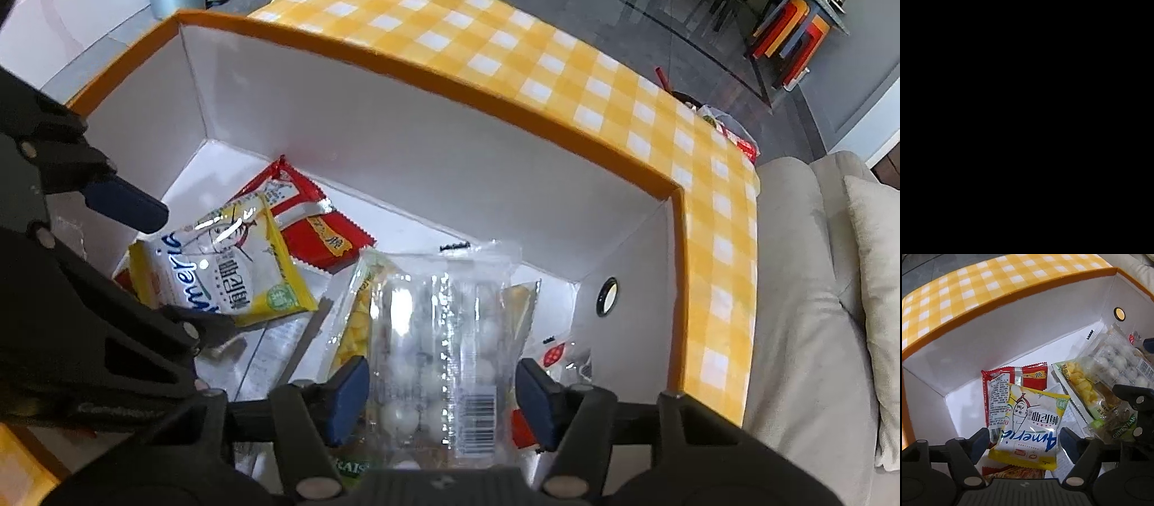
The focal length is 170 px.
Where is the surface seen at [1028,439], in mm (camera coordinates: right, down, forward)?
(0, 56, 159)

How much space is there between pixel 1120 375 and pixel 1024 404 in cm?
11.0

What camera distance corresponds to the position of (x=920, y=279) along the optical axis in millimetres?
1171

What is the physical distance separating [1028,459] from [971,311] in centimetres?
14.9

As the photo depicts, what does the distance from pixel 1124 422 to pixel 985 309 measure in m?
0.18

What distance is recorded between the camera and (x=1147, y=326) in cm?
18.7

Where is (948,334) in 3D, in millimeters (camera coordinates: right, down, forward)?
(-76, -45, 151)

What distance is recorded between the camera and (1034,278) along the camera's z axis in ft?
1.11

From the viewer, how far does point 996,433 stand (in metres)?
0.18

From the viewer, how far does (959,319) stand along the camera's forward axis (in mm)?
145

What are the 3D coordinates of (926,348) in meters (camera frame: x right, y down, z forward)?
(-0.099, -0.032, 0.148)

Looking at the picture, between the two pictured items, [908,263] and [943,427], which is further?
[908,263]

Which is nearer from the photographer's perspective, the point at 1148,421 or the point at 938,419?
the point at 1148,421

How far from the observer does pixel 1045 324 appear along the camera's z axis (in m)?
0.22

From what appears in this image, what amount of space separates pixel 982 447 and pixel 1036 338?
164 mm

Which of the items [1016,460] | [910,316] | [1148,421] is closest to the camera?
[1148,421]

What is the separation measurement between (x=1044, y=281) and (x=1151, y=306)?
137 mm

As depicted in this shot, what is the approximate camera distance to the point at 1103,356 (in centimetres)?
18.3

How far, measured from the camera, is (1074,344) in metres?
0.26

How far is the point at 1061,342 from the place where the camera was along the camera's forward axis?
258 millimetres

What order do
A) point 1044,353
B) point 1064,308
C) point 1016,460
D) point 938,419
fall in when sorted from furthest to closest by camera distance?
1. point 1044,353
2. point 1064,308
3. point 938,419
4. point 1016,460

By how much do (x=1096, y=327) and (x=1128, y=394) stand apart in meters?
0.17
